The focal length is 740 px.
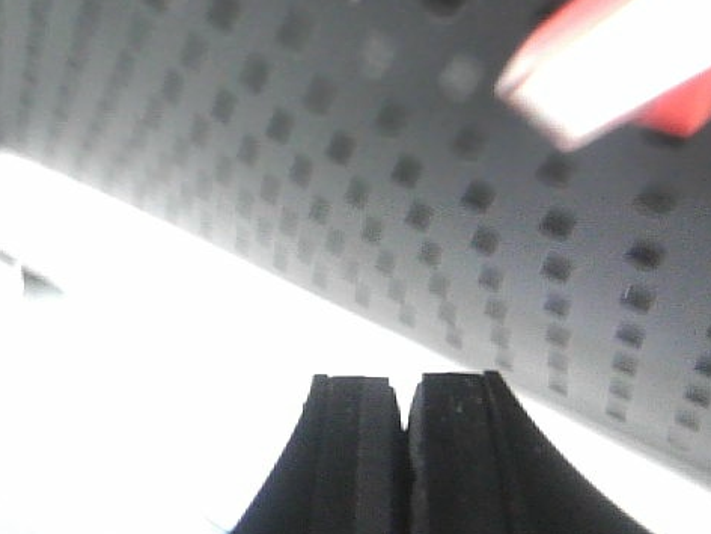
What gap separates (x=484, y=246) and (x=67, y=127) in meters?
0.17

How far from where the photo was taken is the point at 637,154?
11.4 cm

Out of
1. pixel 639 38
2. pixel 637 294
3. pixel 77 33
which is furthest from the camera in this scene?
pixel 77 33

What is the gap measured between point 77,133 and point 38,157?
64 millimetres

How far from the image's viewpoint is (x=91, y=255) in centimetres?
30.9

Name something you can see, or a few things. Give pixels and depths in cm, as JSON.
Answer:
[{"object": "red switch", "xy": [677, 18], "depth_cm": 8.4}]

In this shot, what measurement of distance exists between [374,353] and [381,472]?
0.17 m

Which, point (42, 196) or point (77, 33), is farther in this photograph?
point (42, 196)

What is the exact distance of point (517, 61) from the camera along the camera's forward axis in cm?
11.2

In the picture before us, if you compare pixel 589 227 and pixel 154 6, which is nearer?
pixel 589 227

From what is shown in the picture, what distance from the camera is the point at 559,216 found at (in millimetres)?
142

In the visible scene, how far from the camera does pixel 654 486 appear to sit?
0.706ft

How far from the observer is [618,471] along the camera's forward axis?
0.22m

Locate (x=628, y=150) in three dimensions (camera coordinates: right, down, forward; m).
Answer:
(0.043, -0.018, 0.115)

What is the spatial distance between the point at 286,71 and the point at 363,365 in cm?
13.3

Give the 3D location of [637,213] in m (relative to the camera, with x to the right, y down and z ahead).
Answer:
(0.049, -0.009, 0.127)

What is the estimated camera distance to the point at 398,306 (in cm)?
22.5

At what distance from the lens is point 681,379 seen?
0.17 meters
